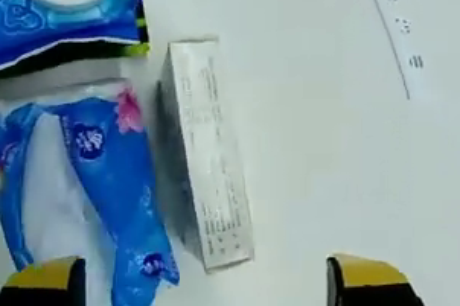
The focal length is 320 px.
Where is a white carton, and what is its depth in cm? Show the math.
Pixel: (195, 114)
Opposite edges: (184, 41), (225, 266)
Apparent size = √((225 − 184)² + (266 − 41)²) = 229 px
Real size ≈ 11.6 cm
Depth = focal length × real size / apparent size = 320 × 11.6 / 229 = 16.2 cm
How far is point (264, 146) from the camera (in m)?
0.23
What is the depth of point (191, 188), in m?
0.15
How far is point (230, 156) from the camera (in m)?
0.16
